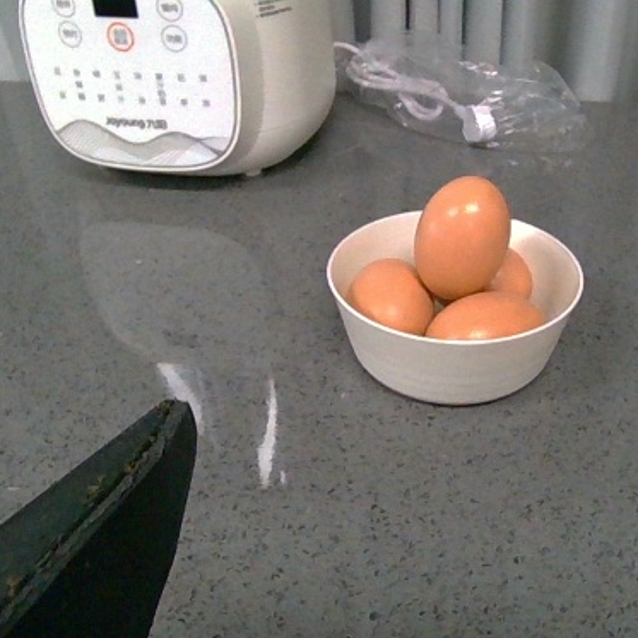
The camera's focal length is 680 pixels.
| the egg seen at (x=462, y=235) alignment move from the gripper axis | right by 0.017 meters / down by 0.069 meters |
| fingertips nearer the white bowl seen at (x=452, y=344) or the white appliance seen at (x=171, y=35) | the white bowl |
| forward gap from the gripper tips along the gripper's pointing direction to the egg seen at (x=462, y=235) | 0.192 meters |
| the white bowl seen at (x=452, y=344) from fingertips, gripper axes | right by 0.011 meters / down by 0.093 meters / forward by 0.145 meters |
